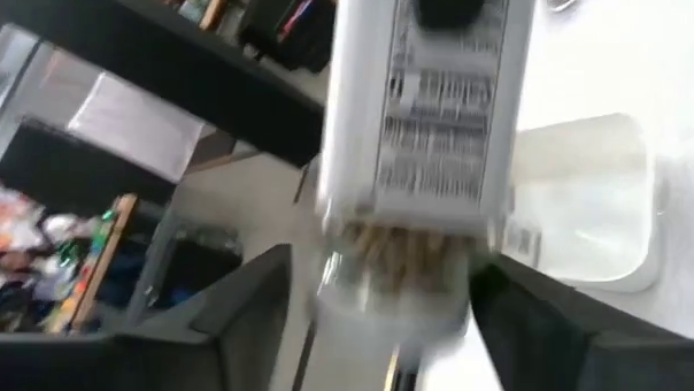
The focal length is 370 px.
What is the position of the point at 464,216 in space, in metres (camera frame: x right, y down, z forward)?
(0.023, 0.004, 0.071)

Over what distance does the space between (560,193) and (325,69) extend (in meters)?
2.829

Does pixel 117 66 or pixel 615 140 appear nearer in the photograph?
pixel 615 140

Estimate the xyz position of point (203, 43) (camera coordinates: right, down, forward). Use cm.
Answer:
(-57.8, -61.6, 150.0)

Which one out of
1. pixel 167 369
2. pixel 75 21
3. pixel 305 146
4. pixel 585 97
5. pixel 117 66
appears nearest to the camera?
pixel 167 369

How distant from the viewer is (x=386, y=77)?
6.8 centimetres

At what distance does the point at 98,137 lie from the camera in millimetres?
3528

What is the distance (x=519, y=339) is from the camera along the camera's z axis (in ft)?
0.249

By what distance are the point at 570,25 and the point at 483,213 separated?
1.609 feet

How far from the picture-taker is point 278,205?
2.770 m

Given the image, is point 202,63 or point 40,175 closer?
point 202,63

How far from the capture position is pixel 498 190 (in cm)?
7.2

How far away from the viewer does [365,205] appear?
0.237 ft

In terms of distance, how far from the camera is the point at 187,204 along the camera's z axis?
173.93 inches

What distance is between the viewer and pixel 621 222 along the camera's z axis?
0.328m

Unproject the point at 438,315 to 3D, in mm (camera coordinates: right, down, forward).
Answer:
(19, 25, 78)

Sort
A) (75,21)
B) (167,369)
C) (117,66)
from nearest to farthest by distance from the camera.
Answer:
(167,369) < (75,21) < (117,66)

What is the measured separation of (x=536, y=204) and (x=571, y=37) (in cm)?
21.3

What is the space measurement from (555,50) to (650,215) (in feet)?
0.894

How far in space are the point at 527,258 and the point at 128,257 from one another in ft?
11.568

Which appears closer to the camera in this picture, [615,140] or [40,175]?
[615,140]

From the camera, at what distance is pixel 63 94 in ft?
11.789

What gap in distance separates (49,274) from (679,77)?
367.7 cm
